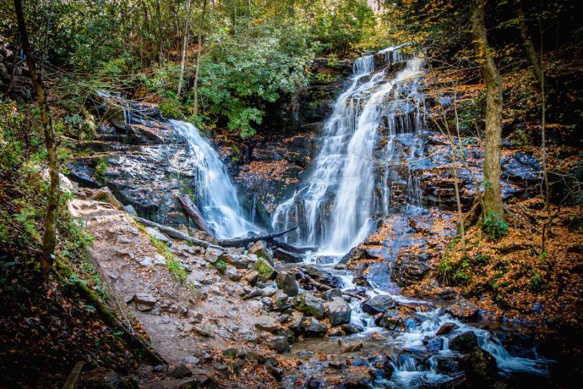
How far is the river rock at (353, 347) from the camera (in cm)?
524.6
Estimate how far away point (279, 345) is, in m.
5.055
